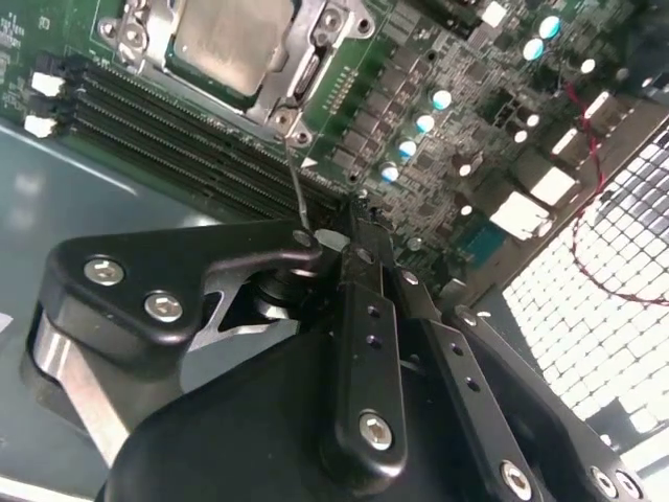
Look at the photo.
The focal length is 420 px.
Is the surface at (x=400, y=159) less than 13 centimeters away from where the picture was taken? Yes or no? No.
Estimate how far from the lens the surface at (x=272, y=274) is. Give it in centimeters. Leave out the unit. 10.5
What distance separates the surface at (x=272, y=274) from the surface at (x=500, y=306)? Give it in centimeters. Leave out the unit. 13.4
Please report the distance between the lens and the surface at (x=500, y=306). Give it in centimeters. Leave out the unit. 19.8
